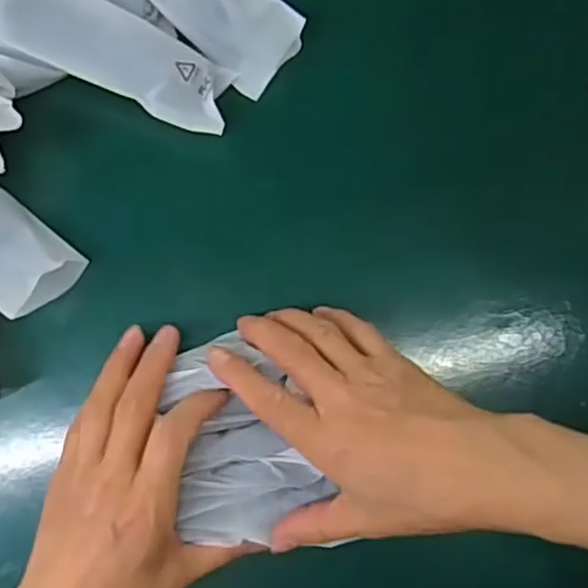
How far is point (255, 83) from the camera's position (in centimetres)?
38.9

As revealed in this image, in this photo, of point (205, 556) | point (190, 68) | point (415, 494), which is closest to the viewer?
point (415, 494)

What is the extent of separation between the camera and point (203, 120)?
0.370 metres

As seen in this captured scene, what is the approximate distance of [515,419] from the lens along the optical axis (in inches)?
11.86

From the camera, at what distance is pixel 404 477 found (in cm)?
30.0

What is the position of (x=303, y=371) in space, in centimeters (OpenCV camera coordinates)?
(0.5, 3.9, 32.6)

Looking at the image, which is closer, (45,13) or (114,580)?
(114,580)

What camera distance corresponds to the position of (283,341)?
1.107ft

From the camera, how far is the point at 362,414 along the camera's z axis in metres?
0.312

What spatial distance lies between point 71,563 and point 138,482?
47mm

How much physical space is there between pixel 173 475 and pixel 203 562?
0.172ft

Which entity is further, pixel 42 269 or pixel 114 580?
pixel 42 269

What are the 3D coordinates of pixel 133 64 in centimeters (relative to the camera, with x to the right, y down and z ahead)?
(-8.8, -12.5, 35.8)

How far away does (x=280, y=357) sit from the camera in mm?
333

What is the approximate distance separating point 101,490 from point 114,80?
0.216 meters

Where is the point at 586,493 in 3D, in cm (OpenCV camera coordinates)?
(12.4, 8.4, 27.8)

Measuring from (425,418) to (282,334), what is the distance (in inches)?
3.35

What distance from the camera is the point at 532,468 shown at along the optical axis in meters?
0.283

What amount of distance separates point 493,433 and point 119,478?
17.8 cm

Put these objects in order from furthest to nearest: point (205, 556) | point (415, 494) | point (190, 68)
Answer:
point (190, 68) > point (205, 556) > point (415, 494)

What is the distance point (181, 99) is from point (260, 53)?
0.056 meters

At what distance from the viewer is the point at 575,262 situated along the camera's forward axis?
48.2cm

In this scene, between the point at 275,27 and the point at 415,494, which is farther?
the point at 275,27
